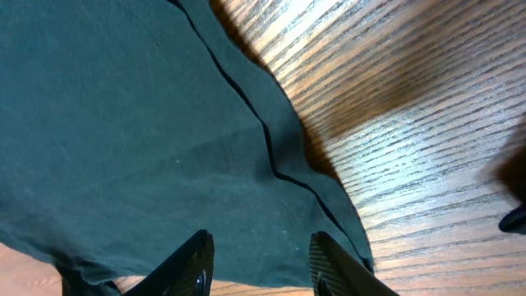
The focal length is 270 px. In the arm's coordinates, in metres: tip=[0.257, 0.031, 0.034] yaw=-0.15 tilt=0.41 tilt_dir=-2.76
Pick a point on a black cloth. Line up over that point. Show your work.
Black cloth: at (152, 144)
Going straight down, the gripper lands at: (292, 168)
Offset right in the image ≈ -0.087 m
Offset up in the image ≈ -0.009 m (measured in the arm's xy plane; from this camera angle, the point appears above the landing spot)
Image right, in the arm's axes = (cos(yaw), sin(yaw)) = (cos(-0.15), sin(-0.15)) = (0.989, -0.149)
Image up, in the arm's axes = (-sin(yaw), cos(yaw)) = (0.149, 0.989)
Move = offset right × image right + offset up × image up = -0.087 × (0.989, -0.149) + (-0.009) × (0.149, 0.989) = (-0.087, 0.004) m
New position = tip + move = (0.257, 0.031) + (-0.087, 0.004) = (0.170, 0.035) m
Length of the move = √((-0.087)² + 0.004²) = 0.087 m
Already lined up (within 0.02 m)? 0.087 ≥ 0.02, so no
